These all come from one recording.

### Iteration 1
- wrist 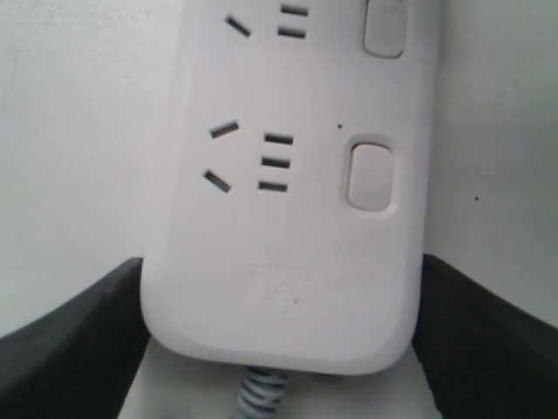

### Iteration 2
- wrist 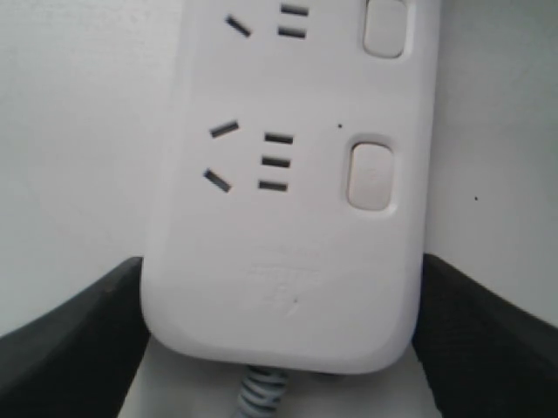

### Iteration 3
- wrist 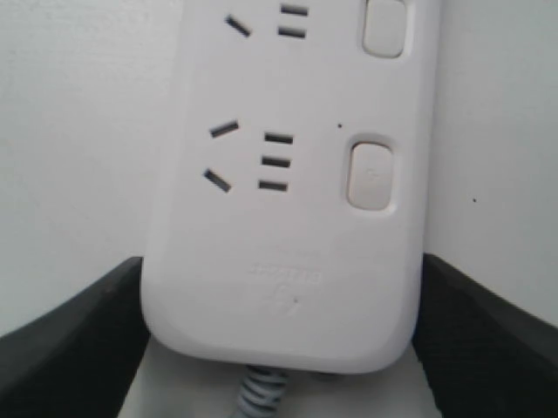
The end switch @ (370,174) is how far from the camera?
10.9 centimetres

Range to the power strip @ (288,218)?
10.5 centimetres

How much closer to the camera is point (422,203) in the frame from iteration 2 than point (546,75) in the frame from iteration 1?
4.6 centimetres

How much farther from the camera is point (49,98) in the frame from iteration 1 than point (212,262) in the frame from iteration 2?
3.6 centimetres

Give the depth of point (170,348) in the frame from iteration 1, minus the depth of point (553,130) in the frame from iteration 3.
-5.4 centimetres

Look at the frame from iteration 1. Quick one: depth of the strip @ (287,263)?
10.5 centimetres

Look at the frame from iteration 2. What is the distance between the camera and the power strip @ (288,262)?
10.4 centimetres

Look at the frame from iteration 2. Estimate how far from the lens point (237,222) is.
10.5 centimetres

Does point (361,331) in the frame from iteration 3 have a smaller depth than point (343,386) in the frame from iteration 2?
yes

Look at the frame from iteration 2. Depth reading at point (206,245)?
10.3 centimetres

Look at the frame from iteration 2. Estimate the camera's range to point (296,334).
10.1 centimetres

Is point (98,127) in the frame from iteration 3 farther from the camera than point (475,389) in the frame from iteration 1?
yes

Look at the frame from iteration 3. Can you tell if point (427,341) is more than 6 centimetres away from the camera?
yes

